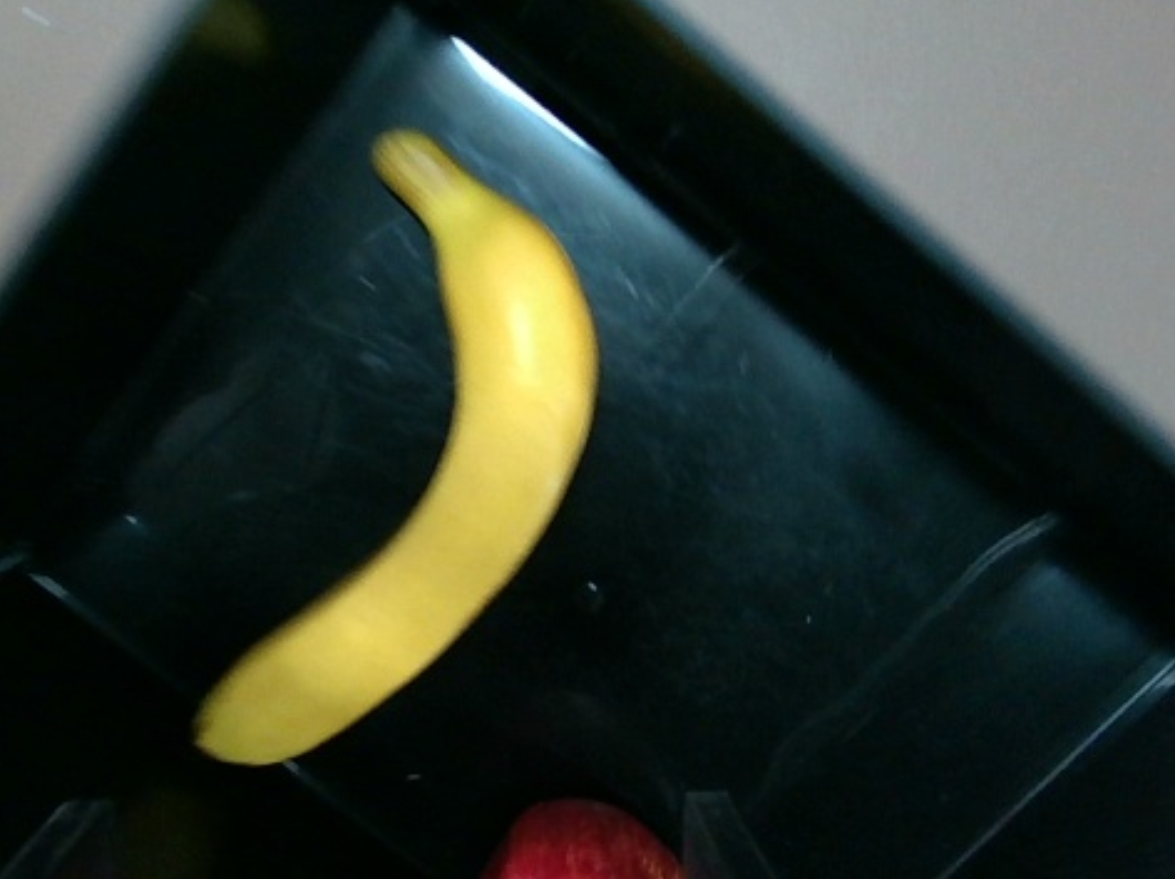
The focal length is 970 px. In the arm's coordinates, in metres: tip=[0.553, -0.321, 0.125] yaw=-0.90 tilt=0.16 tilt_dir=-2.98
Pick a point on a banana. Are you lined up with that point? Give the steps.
Banana: pixel (460, 470)
Spot straight below the gripper: (458, 601)
Gap right in the picture ≈ 0.001 m
Gap up in the picture ≈ 0.036 m
Picture right, in the arm's axes = (cos(yaw), sin(yaw)) = (cos(-0.90), sin(-0.90)) = (0.622, -0.783)
Picture up, in the arm's axes = (-sin(yaw), cos(yaw)) = (0.783, 0.622)
Move = gap right × picture right + gap up × picture up = 0.001 × (0.622, -0.783) + 0.036 × (0.783, 0.622) = (0.029, 0.022) m
Target = tip + move = (0.553, -0.321) + (0.029, 0.022) = (0.582, -0.299) m
Distance to move = √(0.029² + 0.022²) = 0.036 m
Lined up (within 0.02 m)? 0.036 ≥ 0.02, so no
